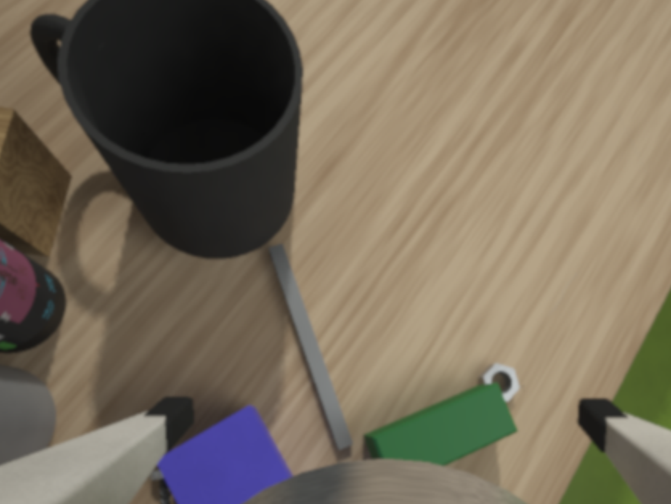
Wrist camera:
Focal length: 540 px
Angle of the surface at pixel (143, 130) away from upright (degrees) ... 0°
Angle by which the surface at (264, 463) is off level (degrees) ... 0°
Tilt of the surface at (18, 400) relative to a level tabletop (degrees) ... 90°
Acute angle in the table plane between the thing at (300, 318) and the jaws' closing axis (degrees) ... 69°
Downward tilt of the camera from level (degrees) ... 72°
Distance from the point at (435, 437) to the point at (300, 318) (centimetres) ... 10 centimeters
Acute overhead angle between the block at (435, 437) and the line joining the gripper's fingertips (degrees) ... 22°
